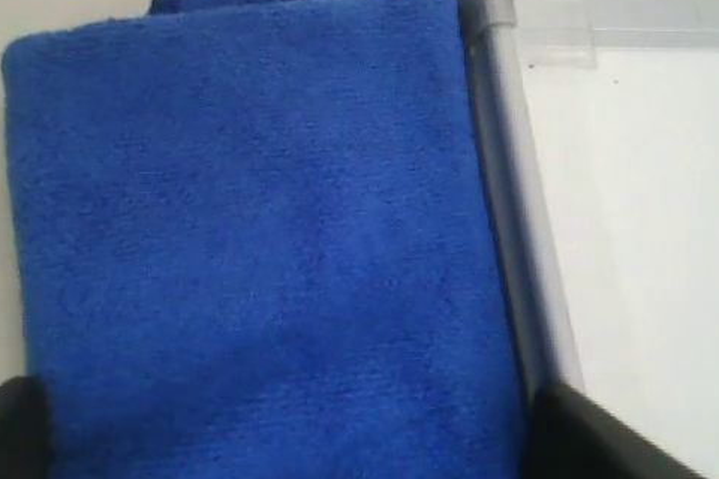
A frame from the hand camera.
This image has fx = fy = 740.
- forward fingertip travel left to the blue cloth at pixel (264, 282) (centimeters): 0.7
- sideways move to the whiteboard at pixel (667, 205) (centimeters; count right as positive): 8.7
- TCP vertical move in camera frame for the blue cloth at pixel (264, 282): up
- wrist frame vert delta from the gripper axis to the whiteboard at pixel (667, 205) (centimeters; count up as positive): 1.7
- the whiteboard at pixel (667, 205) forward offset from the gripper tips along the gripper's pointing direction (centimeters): 6.4
